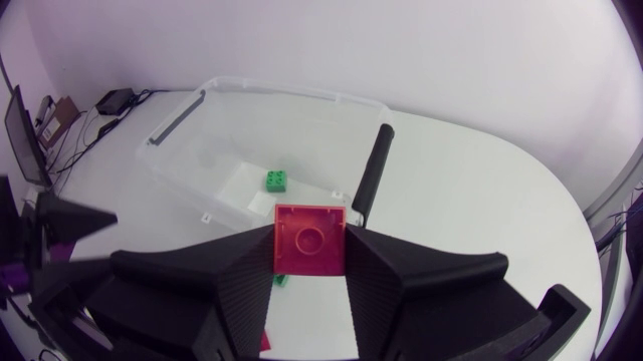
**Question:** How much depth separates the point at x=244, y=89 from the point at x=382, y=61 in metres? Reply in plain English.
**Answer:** Compared with the point at x=244, y=89, the point at x=382, y=61 is farther from the lens by 0.14 m.

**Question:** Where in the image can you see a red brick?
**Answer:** x=310, y=239

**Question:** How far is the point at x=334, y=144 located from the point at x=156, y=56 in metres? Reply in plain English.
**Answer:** In the real scene, the point at x=334, y=144 and the point at x=156, y=56 are separated by 0.70 m, point to point.

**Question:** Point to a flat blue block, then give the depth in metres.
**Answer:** I can't answer that: there isn't a flat blue block in the photo.

